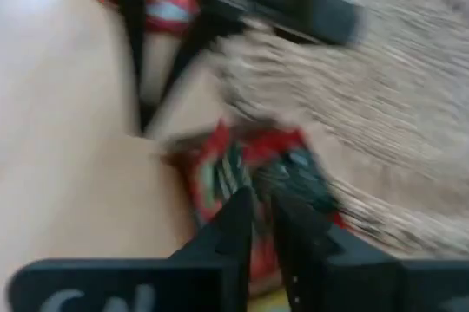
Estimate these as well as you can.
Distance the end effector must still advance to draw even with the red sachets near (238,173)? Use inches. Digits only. 1.7
